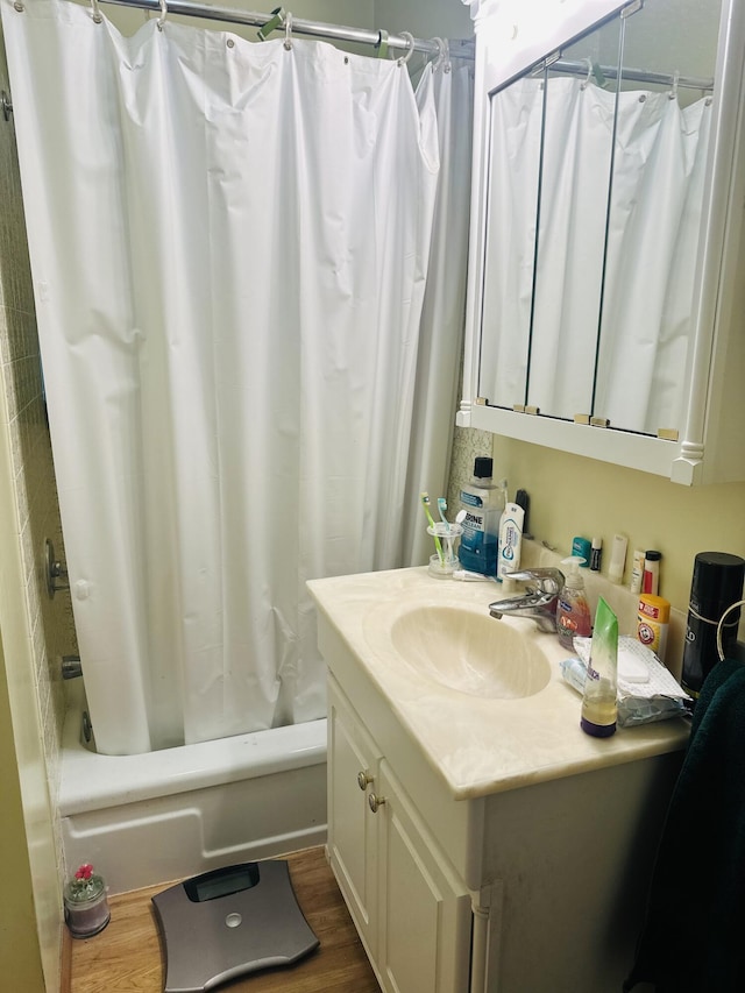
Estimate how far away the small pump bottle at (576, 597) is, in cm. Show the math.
Edges: (571, 556), (571, 650)
Physical span across the view ≈ 16.9 cm
Span in pixels = 650 − 556 = 94 px
Focal length ≈ 660 px
Depth = focal length × physical span ÷ span in pixels = 660 × 16.9 ÷ 94 = 118.7 cm
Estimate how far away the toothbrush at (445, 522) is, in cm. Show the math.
Edges: (441, 497), (451, 558)
Physical span across the view ≈ 14.5 cm
Span in pixels = √((451 − 441)² + (558 − 497)²) = 62 px
Depth = focal length × physical span ÷ span in pixels = 660 × 14.5 ÷ 62 = 154.4 cm
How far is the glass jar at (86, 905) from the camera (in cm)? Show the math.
Edges: (80, 865), (90, 937)
Physical span across the view ≈ 16.9 cm
Span in pixels = √((90 − 80)² + (937 − 865)²) = 73 px
Depth = focal length × physical span ÷ span in pixels = 660 × 16.9 ÷ 73 = 152.8 cm
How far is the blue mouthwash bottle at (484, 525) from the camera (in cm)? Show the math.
Edges: (483, 456), (480, 575)
Physical span across the view ≈ 27.4 cm
Span in pixels = √((483 − 480)² + (575 − 456)²) = 119 px
Depth = focal length × physical span ÷ span in pixels = 660 × 27.4 ÷ 119 = 152.0 cm
